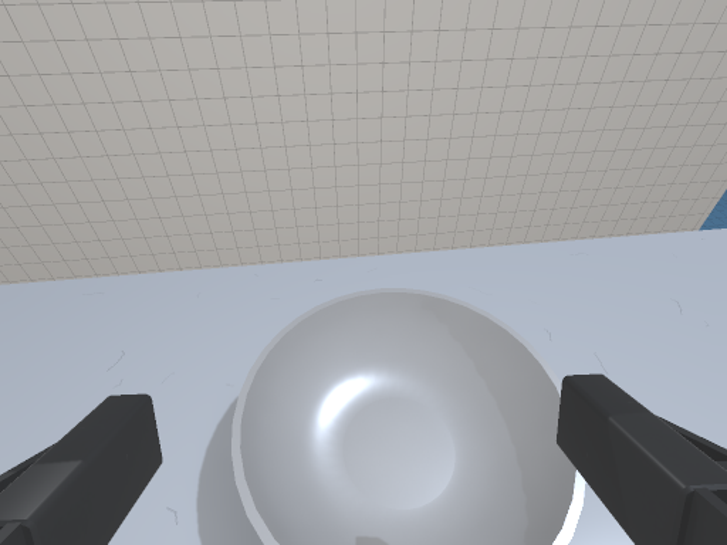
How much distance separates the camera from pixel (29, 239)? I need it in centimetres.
Depth: 50.2 centimetres.
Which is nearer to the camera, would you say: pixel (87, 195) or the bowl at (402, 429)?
The bowl at (402, 429) is closest.
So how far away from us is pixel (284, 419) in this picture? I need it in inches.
Around 6.5 inches.
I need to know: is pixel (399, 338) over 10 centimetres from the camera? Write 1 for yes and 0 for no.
1
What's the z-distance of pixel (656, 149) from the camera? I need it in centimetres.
That's 52.8 centimetres.
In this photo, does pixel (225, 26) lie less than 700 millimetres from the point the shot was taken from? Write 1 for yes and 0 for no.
1
